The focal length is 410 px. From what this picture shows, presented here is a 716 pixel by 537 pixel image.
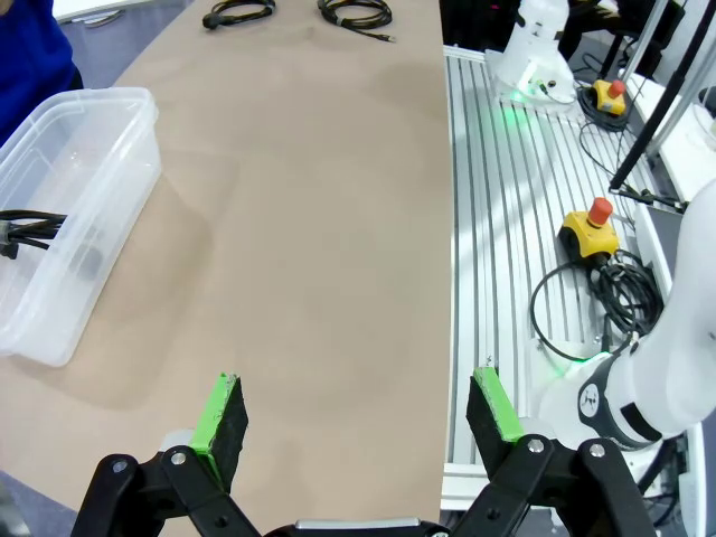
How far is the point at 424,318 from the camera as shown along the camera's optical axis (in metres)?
0.402

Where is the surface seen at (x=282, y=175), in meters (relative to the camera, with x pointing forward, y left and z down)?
(0.487, 0.092, -0.125)

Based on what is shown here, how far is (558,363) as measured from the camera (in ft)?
1.727

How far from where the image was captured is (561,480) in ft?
0.304

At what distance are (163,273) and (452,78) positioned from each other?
0.795 m

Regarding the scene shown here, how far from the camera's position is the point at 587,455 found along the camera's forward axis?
0.091m

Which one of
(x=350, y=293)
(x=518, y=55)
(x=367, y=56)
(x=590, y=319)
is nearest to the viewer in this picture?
(x=350, y=293)

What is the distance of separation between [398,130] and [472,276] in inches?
9.64

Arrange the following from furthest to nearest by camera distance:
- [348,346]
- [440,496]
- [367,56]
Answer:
[367,56]
[348,346]
[440,496]

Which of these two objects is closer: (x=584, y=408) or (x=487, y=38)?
(x=584, y=408)

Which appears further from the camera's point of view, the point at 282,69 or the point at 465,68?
the point at 465,68

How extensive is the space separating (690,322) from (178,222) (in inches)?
21.19

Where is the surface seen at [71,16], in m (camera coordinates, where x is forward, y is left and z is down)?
(0.873, 0.926, -0.843)

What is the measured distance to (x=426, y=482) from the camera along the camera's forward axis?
0.321 meters

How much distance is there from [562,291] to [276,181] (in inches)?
18.39

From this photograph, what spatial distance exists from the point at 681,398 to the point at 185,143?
2.147 feet

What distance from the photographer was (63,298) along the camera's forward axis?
31.4 cm

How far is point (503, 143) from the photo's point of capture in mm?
767

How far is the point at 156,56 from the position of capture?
0.639 m

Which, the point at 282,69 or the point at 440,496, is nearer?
the point at 440,496

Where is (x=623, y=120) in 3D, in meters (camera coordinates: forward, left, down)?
(0.837, -0.696, -0.405)

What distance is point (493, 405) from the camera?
0.389 ft

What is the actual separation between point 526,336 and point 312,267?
0.338 m
